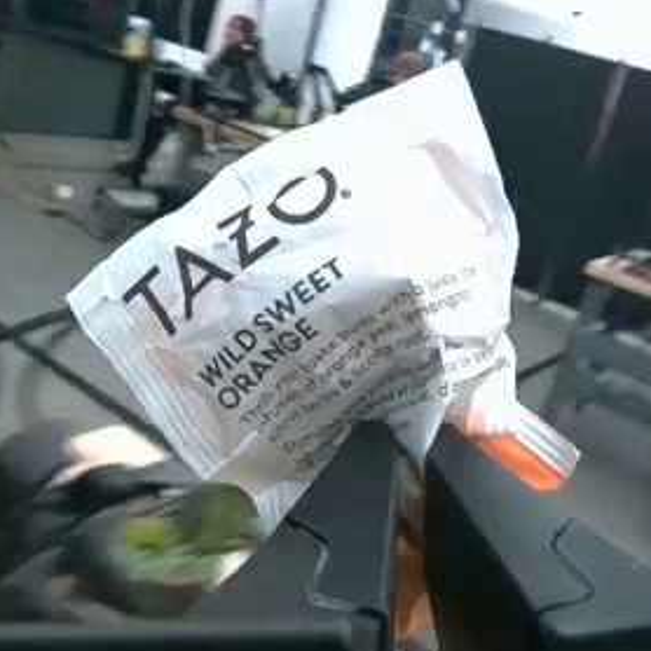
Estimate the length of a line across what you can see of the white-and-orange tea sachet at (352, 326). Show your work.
Real size ≈ 5.6 cm
Opposite edges: (141, 400), (513, 271)
Apparent size = √((513 - 141)² + (400 - 271)²) = 394 px
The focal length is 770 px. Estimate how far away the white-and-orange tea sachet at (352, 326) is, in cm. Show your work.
Distance = focal length · real size / apparent size = 770 · 5.6 / 394 = 10.9 cm
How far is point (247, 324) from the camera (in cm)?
10.4
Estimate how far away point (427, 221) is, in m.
0.105
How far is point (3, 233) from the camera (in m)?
3.817
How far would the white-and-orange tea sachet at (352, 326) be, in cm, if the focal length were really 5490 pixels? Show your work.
Distance = focal length · real size / apparent size = 5490 · 5.6 / 394 = 78.0 cm
